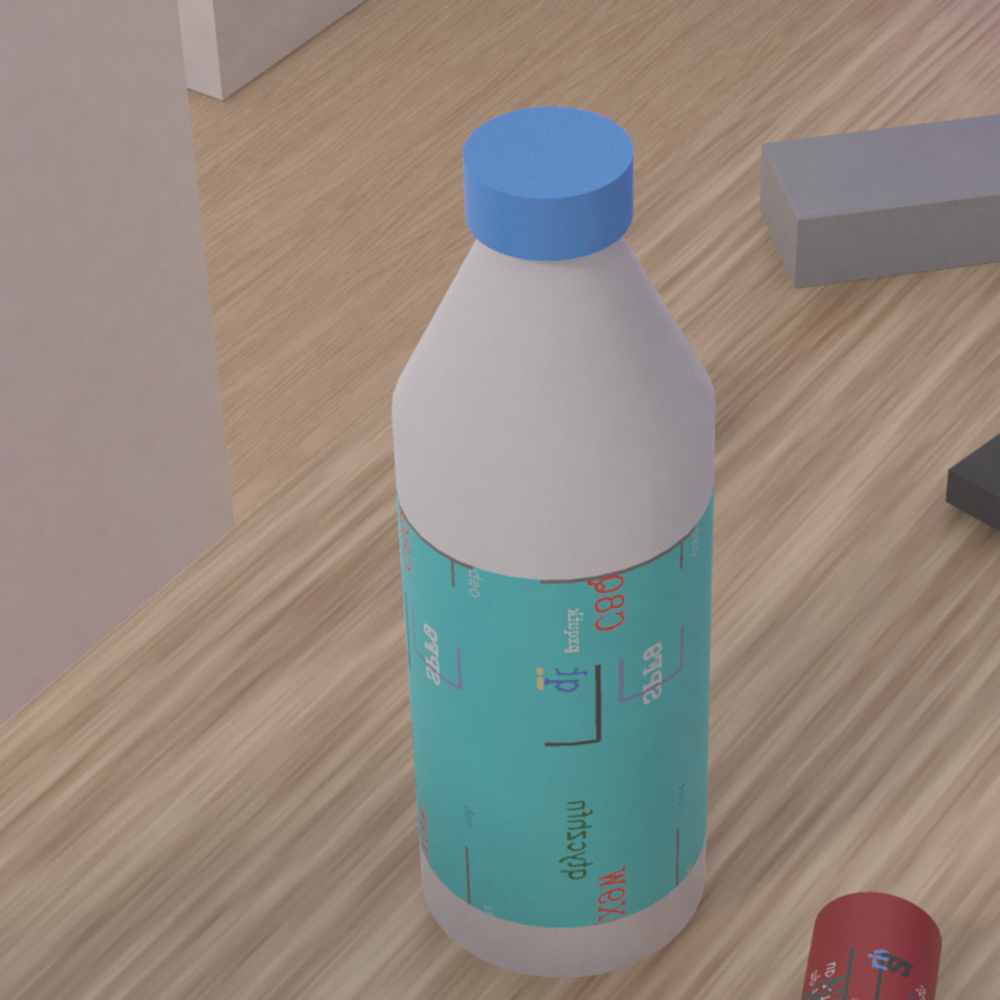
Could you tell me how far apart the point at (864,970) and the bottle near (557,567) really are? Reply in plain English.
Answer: Roughly 10.5 cm.
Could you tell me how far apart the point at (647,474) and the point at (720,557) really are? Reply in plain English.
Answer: Roughly 18.1 cm.
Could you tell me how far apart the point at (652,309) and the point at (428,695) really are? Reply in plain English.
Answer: Roughly 9.5 cm.
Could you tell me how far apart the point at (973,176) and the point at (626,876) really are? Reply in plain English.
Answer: Roughly 27.8 cm.
